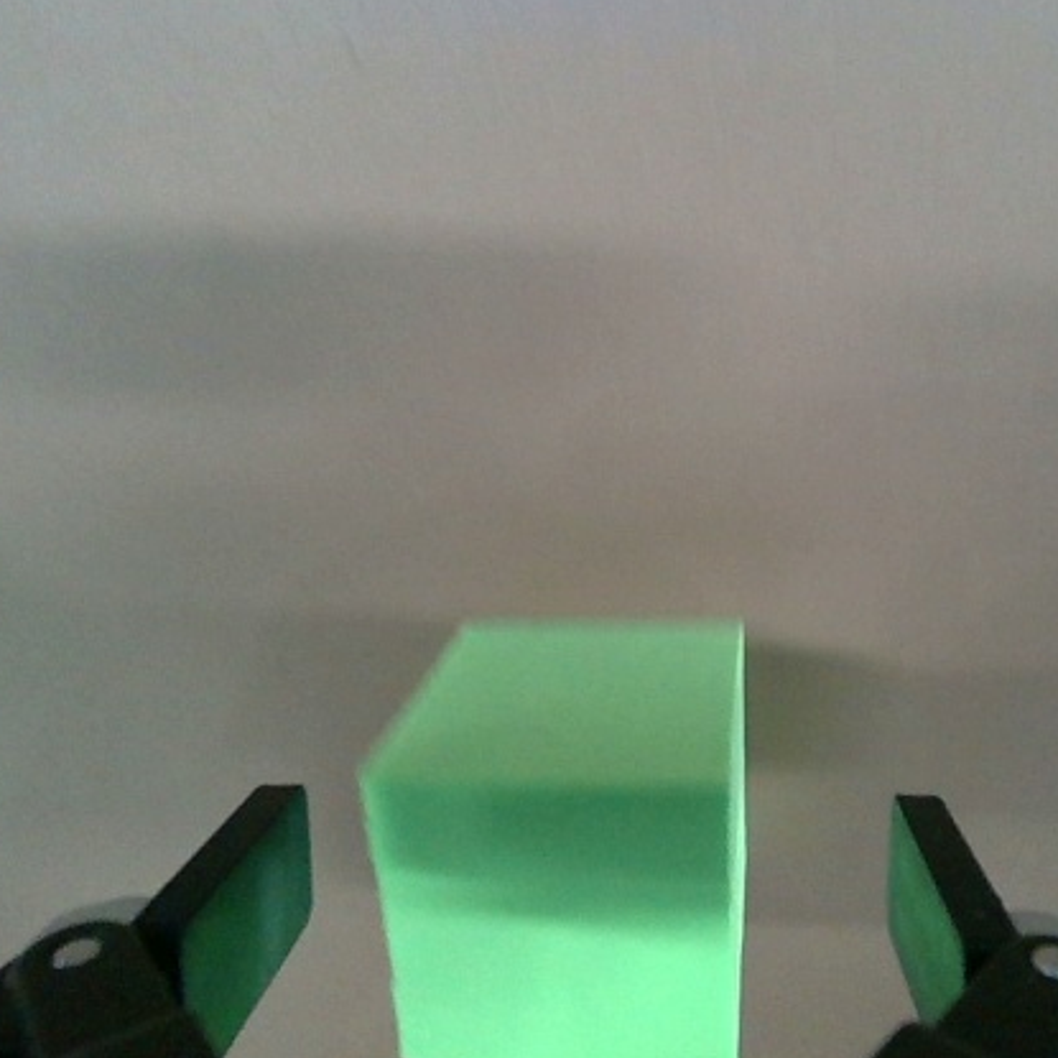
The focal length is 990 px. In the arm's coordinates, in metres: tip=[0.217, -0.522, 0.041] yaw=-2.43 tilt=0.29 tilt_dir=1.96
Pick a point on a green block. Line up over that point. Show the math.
Green block: at (557, 789)
Going straight down, the gripper lands at: (601, 843)
Offset right in the image ≈ -0.003 m
Offset up in the image ≈ 0.022 m
Image right, in the arm's axes = (cos(yaw), sin(yaw)) = (cos(-2.43), sin(-2.43)) = (-0.757, -0.653)
Image up, in the arm's axes = (-sin(yaw), cos(yaw)) = (0.653, -0.757)
Move = offset right × image right + offset up × image up = -0.003 × (-0.757, -0.653) + 0.022 × (0.653, -0.757) = (0.017, -0.015) m
Goal = tip + move = (0.217, -0.522) + (0.017, -0.015) = (0.234, -0.537) m
Length of the move = √(0.017² + (-0.015)²) = 0.023 m
Lined up to begin with (within 0.02 m)? 0.023 ≥ 0.02, so no
